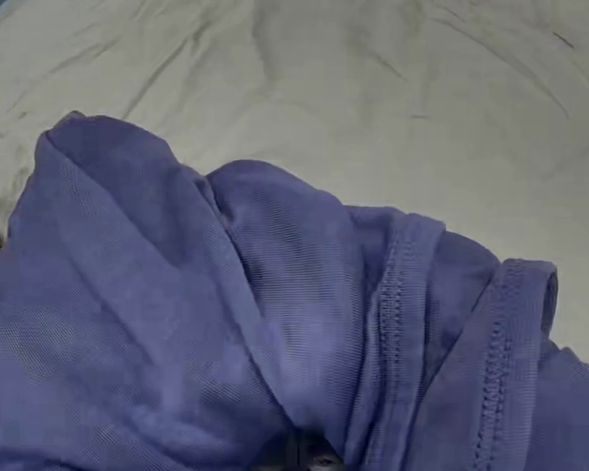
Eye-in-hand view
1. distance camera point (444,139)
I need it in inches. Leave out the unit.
5.8
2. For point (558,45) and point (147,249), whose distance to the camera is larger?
point (558,45)
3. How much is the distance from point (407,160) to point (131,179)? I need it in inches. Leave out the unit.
4.2
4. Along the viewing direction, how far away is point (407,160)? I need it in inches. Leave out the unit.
5.7
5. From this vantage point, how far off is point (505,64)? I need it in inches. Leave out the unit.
6.4
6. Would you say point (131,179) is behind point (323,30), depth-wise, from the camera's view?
no
